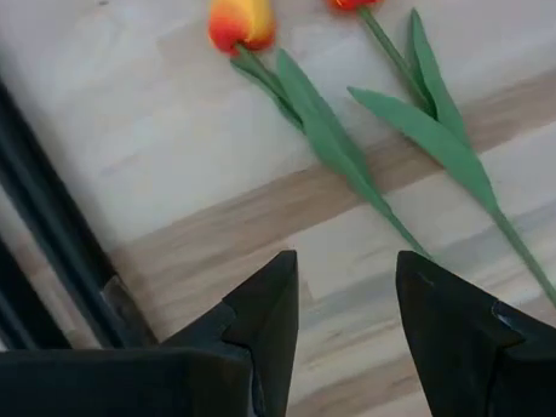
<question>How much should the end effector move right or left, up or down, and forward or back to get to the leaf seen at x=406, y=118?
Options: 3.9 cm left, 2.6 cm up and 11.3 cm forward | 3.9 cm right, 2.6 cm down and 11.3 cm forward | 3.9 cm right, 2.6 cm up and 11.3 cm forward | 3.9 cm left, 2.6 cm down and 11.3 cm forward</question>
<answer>3.9 cm right, 2.6 cm up and 11.3 cm forward</answer>
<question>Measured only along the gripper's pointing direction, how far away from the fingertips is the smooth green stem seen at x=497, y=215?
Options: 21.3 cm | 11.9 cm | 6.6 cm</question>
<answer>11.9 cm</answer>
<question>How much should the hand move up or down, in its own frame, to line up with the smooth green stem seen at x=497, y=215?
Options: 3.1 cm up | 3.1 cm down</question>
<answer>3.1 cm down</answer>
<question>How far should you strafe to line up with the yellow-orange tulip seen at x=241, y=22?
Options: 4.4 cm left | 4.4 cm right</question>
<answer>4.4 cm left</answer>
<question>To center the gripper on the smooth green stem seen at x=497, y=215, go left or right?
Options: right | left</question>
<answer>right</answer>
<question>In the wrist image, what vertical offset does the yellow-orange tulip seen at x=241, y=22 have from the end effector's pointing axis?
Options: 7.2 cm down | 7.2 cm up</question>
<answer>7.2 cm up</answer>
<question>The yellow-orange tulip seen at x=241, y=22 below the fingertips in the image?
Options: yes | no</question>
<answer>no</answer>
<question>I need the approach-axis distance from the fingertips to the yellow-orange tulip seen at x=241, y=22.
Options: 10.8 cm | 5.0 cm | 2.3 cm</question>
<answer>10.8 cm</answer>
